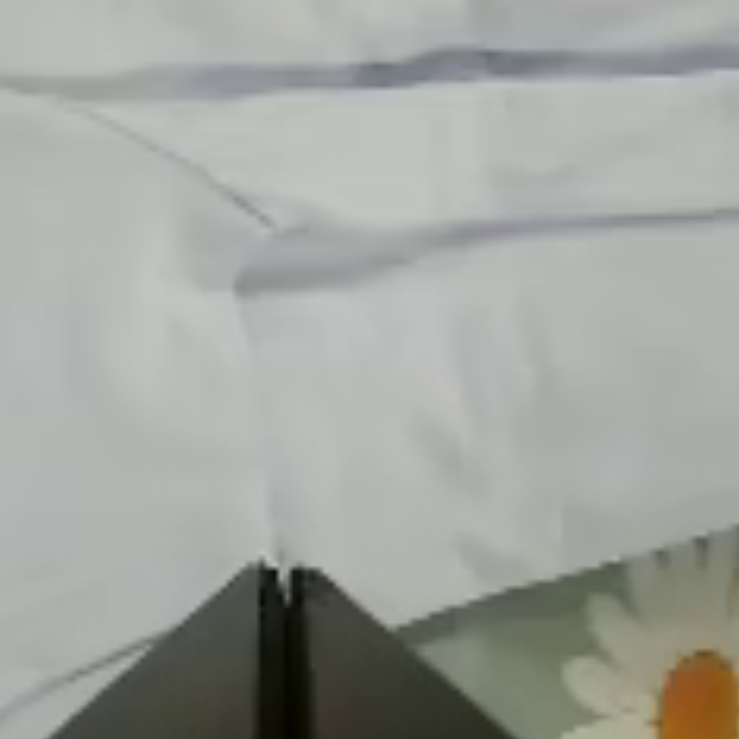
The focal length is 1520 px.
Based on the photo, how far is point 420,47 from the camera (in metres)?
0.397

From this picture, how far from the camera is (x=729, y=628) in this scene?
18.39 inches

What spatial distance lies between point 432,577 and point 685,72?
0.589 feet

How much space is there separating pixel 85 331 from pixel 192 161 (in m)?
0.049

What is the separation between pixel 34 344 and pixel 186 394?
0.131 ft

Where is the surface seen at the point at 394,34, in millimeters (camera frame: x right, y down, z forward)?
(6, -86, 391)

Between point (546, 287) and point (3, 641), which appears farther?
point (546, 287)

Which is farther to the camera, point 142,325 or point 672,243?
point 672,243

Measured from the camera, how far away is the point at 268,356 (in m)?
0.366

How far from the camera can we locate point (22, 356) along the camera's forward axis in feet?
1.066

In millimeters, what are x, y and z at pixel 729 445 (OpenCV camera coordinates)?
(110, 23, 469)

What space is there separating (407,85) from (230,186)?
66mm

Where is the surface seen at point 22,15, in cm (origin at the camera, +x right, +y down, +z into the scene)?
(-7.5, -7.7, 32.7)

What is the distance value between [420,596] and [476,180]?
11.1cm

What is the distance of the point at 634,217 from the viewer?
44.7 cm

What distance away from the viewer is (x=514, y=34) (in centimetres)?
41.8

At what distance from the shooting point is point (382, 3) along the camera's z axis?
1.275 feet

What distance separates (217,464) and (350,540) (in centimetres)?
4.4

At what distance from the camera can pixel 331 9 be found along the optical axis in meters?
0.379

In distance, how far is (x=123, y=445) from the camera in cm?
34.0

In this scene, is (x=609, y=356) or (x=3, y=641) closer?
(x=3, y=641)
